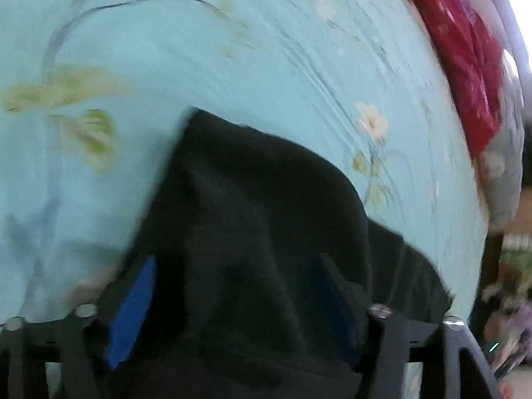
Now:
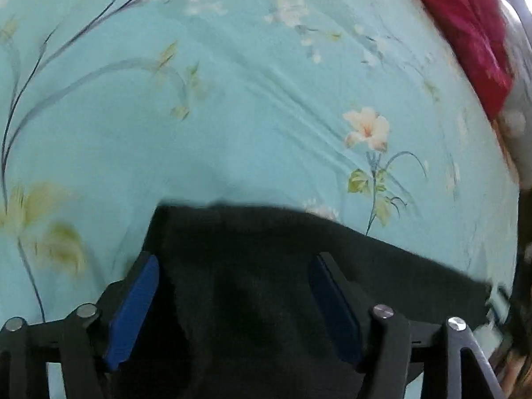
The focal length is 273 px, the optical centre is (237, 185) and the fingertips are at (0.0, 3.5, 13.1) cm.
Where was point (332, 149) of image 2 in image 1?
[343, 128]
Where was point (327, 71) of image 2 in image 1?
[347, 64]
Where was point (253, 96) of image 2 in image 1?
[289, 62]
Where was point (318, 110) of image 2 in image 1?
[336, 92]
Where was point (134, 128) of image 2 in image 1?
[188, 51]
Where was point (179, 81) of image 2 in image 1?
[231, 28]
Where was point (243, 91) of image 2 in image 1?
[281, 55]
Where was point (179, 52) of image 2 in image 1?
[234, 6]
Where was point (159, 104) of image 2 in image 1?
[212, 40]
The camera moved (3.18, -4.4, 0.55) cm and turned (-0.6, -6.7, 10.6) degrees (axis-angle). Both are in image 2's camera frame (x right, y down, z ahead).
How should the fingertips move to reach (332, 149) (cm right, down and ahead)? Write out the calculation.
Match in image 1: (343, 128)
Lens distortion: too large to triangulate
Depth by eye ≈ 20.7 cm
Right of the camera ≈ 7.6 cm
Down from the camera ≈ -2.8 cm
Offset = (right, down, depth) - fingertips = (7.6, -2.8, 20.7) - (0.0, 3.5, 13.1) = (7.6, -6.3, 7.6) cm
Between the fingers? no
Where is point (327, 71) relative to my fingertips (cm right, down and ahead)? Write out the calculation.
Match in image 1: (347, 64)
Lens distortion: too large to triangulate
Depth by eye ≈ 22.0 cm
Right of the camera ≈ 8.1 cm
Down from the camera ≈ -10.2 cm
Offset = (right, down, depth) - fingertips = (8.1, -10.2, 22.0) - (0.0, 3.5, 13.1) = (8.1, -13.7, 8.9) cm
Between the fingers? no
